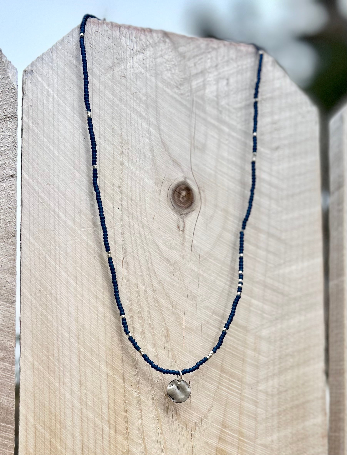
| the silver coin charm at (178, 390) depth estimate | 30.9 centimetres. |
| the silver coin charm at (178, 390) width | 1.1 centimetres. |
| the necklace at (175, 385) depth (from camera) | 31.0 centimetres. |
